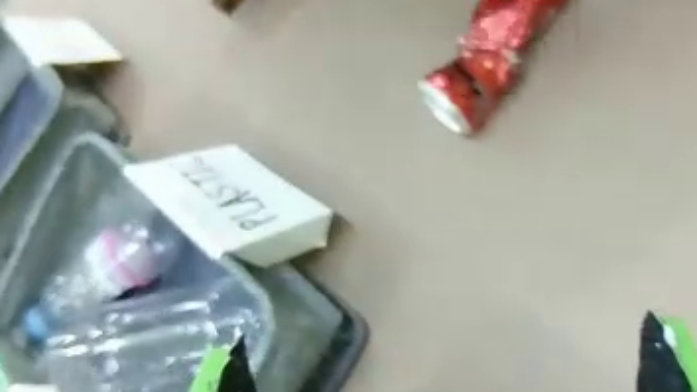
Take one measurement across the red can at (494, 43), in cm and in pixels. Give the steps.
Physical size ≈ 4.5 cm
Endpoints: (469, 27), (522, 61)
Size in pixels = √((522 − 469)² + (61 − 27)²) = 63 px
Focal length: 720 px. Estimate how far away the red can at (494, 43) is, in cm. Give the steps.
Depth = focal length × physical size ÷ size in pixels = 720 × 4.5 ÷ 63 = 51.4 cm
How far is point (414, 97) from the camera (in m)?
0.54
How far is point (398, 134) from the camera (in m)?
0.54
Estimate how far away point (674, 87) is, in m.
0.46
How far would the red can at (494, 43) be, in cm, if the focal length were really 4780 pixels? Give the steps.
Depth = focal length × physical size ÷ size in pixels = 4780 × 4.5 ÷ 63 = 341.4 cm
